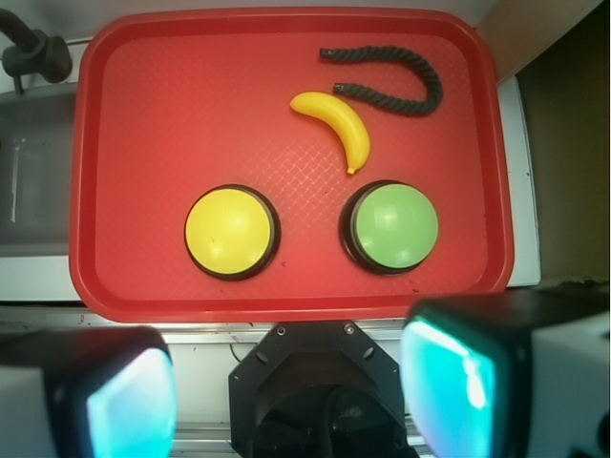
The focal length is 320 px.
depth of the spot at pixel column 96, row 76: 30.0 centimetres.
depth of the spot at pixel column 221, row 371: 28.7 centimetres.
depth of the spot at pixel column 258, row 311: 28.0 centimetres.
